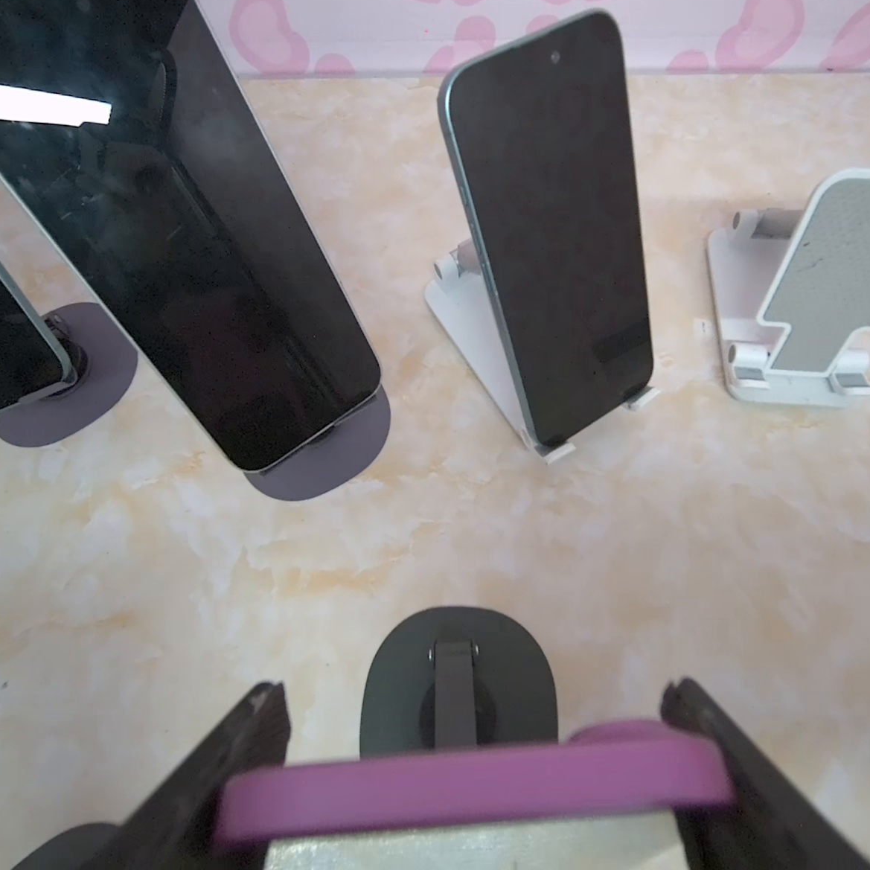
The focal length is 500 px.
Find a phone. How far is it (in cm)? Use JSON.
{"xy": [536, 123], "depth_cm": 17.1}
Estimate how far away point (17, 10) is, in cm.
12.8
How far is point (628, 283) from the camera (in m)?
0.22
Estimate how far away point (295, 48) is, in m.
0.40
